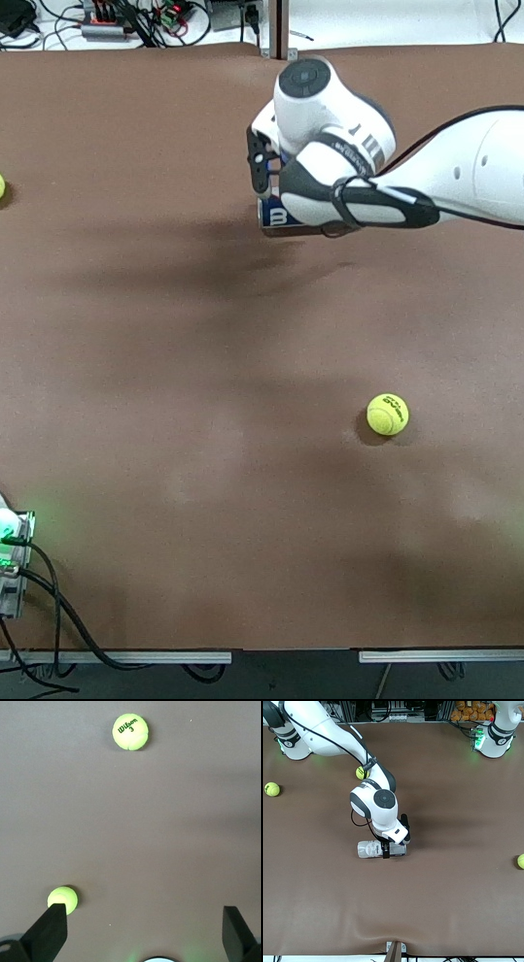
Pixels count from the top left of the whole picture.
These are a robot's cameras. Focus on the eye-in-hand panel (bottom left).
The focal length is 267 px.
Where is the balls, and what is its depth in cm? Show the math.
Pixel: (130, 732)
Edges: (111, 732), (149, 732)
Size in the image = 149 - 111 = 38 px
Physical size ≈ 7.0 cm
Distance = focal length * physical size / size in the image = 267 * 7.0 / 38 = 49.2 cm
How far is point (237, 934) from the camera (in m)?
0.120
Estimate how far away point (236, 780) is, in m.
0.571
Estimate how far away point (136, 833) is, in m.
0.610
